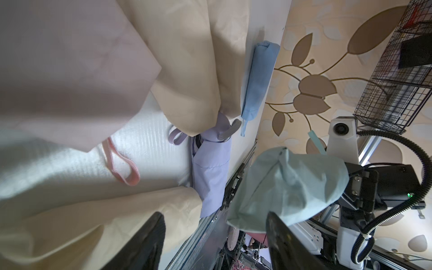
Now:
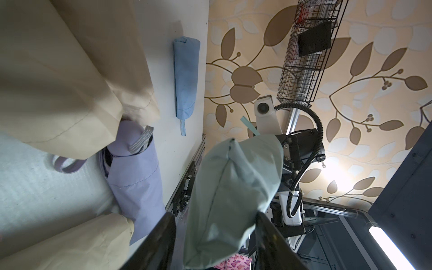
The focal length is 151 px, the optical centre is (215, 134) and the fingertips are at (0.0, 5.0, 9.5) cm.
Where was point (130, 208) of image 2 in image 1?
[202, 188]
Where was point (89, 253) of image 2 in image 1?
[180, 212]
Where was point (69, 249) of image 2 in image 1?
[171, 203]
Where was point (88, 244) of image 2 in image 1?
[180, 205]
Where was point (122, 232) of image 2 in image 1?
[197, 206]
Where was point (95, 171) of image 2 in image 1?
[186, 148]
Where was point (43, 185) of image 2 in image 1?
[160, 149]
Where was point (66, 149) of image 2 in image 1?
[187, 125]
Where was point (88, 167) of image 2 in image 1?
[183, 144]
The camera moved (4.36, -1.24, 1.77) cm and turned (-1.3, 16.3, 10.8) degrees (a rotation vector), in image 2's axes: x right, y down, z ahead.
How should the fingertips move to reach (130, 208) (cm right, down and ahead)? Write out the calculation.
Match in image 1: (202, 188)
Lens distortion: small
Corrected for the turn = (202, 188) rotated by (1.3, -16.3, -10.8) degrees = (168, 193)
Shift in x = 168 − 130 = 38 px
Pixels from centre = 168 − 215 = -47 px
Depth = (focal length × move right − pixels from centre × move ahead) / shift = (151 × 4.36 − (-47) × 1.77) / 38 = (658.36 − (-83.19)) / 38 = 741.55 / 38 = 19.5 cm
Right of the camera ≈ -11.0 cm
Down from the camera ≈ 9.0 cm
From the fingertips = (right, down, depth) − fingertips = (-11.0, 9.0, 19.5) − (0.0, 5.0, 9.5) = (-11.0, 4.0, 10.0) cm
Would the fingertips close on that exact spot? no
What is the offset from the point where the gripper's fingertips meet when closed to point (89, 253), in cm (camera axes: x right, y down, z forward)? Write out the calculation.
Match in image 1: (180, 212)
Lens distortion: small
Corrected for the turn = (180, 212) rotated by (1.3, -16.3, -10.8) degrees = (148, 225)
Shift in x = 148 − 89 = 59 px
Pixels from centre = 148 − 215 = -67 px
Depth = (focal length × move right − pixels from centre × move ahead) / shift = (151 × 4.36 − (-67) × 1.77) / 59 = (658.36 − (-118.59)) / 59 = 776.95 / 59 = 13.2 cm
Right of the camera ≈ -11.1 cm
Down from the camera ≈ 9.8 cm
From the fingertips = (right, down, depth) − fingertips = (-11.1, 9.8, 13.2) − (0.0, 5.0, 9.5) = (-11.1, 4.8, 3.7) cm
Would the fingertips close on that exact spot? no
